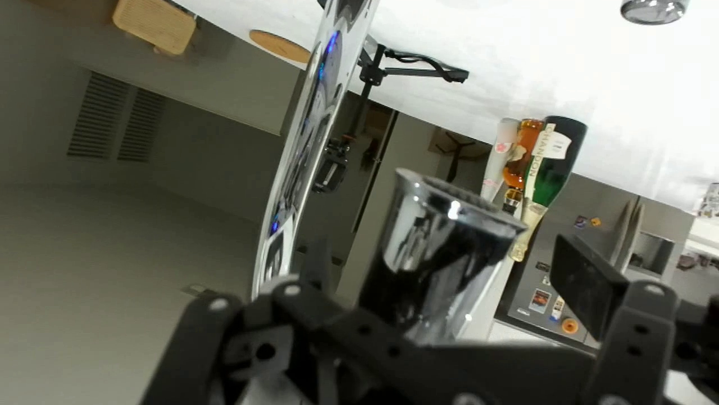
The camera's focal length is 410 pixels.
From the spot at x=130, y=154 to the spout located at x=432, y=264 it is 7.91 m.
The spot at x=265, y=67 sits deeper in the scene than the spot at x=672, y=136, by 3.94 m.
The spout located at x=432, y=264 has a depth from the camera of 0.13 m.
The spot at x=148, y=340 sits 2.90 m from the camera.
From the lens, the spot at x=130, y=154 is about 6.94 m away.
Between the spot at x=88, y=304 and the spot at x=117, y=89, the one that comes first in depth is the spot at x=88, y=304.
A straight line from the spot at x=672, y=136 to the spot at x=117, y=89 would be 7.04 m long.
